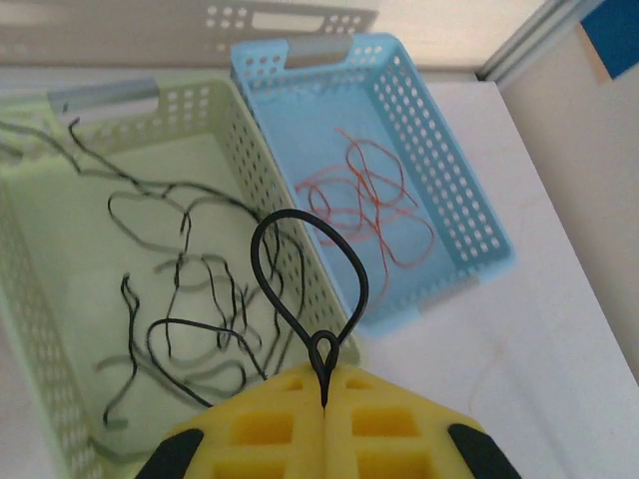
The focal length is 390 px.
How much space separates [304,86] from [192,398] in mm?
346

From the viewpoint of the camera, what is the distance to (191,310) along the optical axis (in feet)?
1.145

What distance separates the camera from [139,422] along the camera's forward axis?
310mm

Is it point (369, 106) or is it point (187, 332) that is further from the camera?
point (369, 106)

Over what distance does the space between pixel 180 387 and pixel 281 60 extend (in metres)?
0.326

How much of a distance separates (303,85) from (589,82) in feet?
1.322

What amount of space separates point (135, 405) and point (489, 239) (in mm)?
372

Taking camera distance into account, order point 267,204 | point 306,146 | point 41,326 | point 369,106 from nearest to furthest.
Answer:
point 41,326
point 267,204
point 306,146
point 369,106

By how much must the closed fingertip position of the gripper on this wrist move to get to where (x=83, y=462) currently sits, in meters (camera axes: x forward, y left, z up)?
(0.160, 0.156, -0.111)

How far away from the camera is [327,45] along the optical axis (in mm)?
416

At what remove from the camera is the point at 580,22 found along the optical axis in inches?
21.01

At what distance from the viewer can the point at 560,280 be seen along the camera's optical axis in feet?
1.743

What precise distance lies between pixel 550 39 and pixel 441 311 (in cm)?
43.5

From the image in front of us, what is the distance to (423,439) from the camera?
0.061 m

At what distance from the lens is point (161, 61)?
42.9 centimetres

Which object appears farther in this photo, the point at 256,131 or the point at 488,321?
the point at 488,321

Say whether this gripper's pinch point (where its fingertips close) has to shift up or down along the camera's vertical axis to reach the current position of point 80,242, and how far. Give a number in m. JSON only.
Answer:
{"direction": "up", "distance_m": 0.031}

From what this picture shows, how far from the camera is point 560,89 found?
572 millimetres

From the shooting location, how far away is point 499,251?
1.351ft

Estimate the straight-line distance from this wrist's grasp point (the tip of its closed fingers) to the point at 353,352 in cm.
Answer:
22.5

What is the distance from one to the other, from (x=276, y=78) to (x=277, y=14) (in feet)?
0.230

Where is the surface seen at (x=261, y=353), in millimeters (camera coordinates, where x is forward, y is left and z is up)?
(360, 54, -105)

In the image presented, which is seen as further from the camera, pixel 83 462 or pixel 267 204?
pixel 267 204

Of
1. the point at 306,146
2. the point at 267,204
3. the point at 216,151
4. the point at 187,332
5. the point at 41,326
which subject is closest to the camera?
the point at 41,326

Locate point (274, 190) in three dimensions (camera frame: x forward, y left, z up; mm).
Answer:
(347, 41, 43)

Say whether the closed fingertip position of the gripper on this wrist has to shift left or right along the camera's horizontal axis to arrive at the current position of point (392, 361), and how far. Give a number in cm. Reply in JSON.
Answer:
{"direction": "right", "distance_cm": 7.4}

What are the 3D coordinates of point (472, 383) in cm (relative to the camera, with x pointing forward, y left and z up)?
(43.0, -16.8, -15.9)
